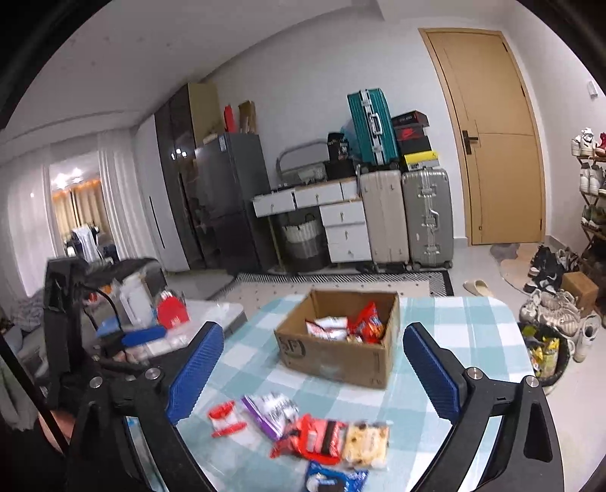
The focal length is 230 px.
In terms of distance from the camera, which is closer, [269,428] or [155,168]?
[269,428]

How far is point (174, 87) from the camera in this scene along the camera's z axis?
2.159m

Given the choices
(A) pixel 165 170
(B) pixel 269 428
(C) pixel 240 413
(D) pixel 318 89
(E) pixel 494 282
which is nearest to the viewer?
(B) pixel 269 428

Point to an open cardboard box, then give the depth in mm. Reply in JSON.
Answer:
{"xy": [337, 356], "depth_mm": 383}

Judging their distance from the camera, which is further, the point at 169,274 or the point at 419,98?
the point at 169,274

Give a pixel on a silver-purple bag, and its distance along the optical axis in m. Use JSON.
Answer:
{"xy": [273, 413], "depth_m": 0.312}

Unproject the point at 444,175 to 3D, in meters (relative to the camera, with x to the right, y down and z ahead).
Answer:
(1.017, -0.673, 1.502)

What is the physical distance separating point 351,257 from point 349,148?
0.997 m

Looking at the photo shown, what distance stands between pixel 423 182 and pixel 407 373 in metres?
1.623

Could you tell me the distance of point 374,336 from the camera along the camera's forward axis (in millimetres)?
431

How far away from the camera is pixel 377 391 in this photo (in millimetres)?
372

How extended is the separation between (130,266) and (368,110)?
2480 millimetres

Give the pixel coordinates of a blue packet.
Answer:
(333, 479)

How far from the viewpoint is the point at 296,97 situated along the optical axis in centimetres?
213.5

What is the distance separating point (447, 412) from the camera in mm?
61

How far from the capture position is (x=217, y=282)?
262.5 cm

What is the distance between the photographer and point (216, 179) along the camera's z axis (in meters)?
2.346

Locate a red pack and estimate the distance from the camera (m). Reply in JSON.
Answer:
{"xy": [314, 439], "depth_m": 0.273}

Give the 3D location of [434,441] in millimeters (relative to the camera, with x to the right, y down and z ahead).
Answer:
(185, 274, 239)

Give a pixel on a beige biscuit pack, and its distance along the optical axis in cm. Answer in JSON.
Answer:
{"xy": [366, 439], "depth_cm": 26.7}

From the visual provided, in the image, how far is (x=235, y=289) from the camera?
7.734ft

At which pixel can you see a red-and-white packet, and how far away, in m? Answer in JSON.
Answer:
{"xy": [226, 418], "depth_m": 0.333}

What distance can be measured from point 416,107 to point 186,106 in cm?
277.1
